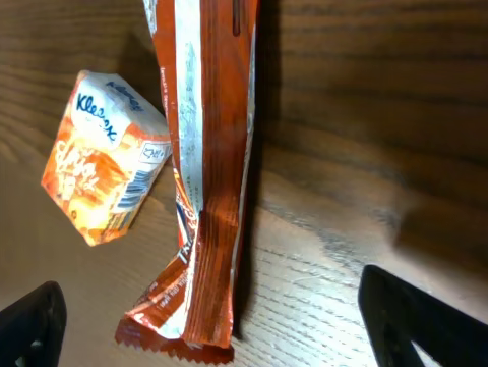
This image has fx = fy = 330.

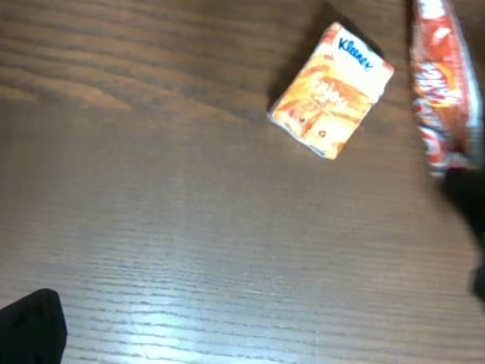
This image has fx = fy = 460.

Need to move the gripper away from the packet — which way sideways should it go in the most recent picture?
Left
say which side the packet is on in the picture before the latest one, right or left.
Left
